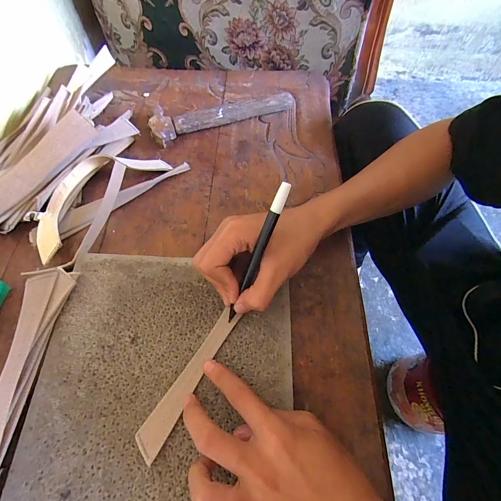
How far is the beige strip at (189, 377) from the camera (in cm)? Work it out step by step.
Edges: (229, 309), (140, 453)
Physical size across the line of sight ~ 14.6 cm
Size in pixels = sqrt((229 - 140)**2 + (453 - 309)**2) = 169 px
Focal length ~ 290 px
Depth = focal length * physical size / size in pixels = 290 * 14.6 / 169 = 25.1 cm
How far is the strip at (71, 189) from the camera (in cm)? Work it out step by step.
Edges: (40, 261), (168, 163)
Physical size across the line of sight ~ 19.0 cm
Size in pixels = sqrt((168 - 40)**2 + (261 - 163)**2) = 161 px
Depth = focal length * physical size / size in pixels = 290 * 19.0 / 161 = 34.2 cm
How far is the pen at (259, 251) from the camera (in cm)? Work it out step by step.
Edges: (286, 182), (230, 322)
Physical size across the line of sight ~ 12.7 cm
Size in pixels = sqrt((286 - 230)**2 + (322 - 182)**2) = 151 px
Depth = focal length * physical size / size in pixels = 290 * 12.7 / 151 = 24.4 cm
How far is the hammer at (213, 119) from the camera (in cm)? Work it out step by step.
Edges: (149, 129), (295, 108)
Physical size across the line of sight ~ 21.8 cm
Size in pixels = sqrt((295 - 149)**2 + (129 - 108)**2) = 148 px
Depth = focal length * physical size / size in pixels = 290 * 21.8 / 148 = 42.7 cm
